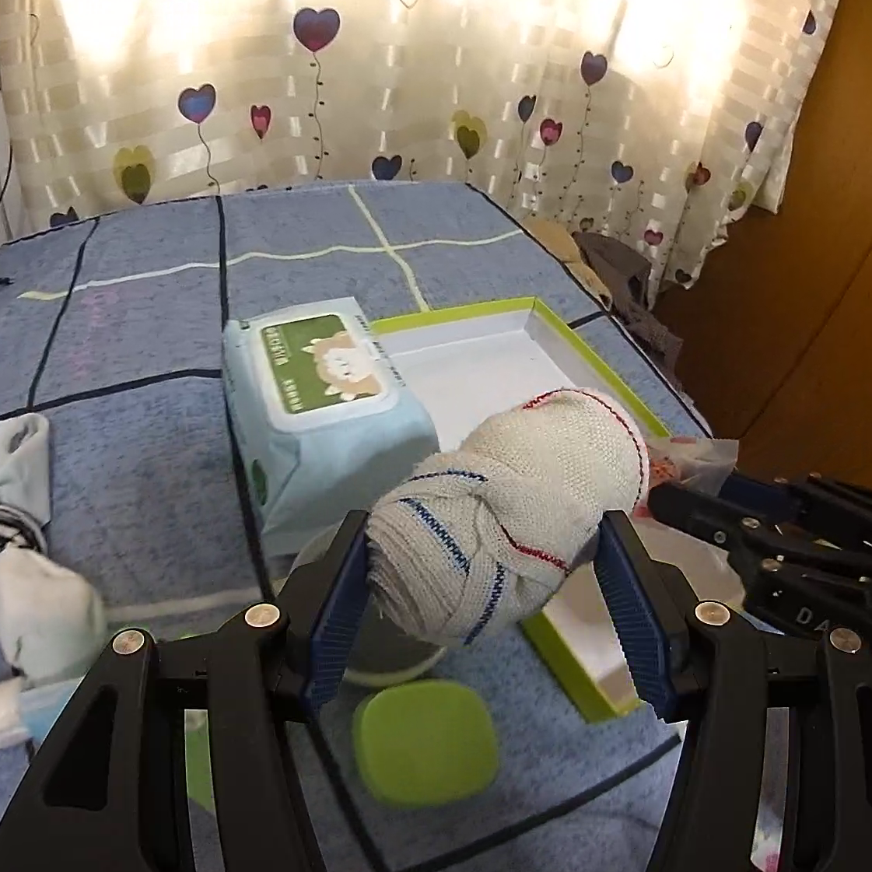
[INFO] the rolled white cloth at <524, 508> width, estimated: 4 centimeters
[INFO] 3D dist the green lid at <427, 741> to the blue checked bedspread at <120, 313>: 38 centimeters
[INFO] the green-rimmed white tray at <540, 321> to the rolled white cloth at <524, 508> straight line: 30 centimeters
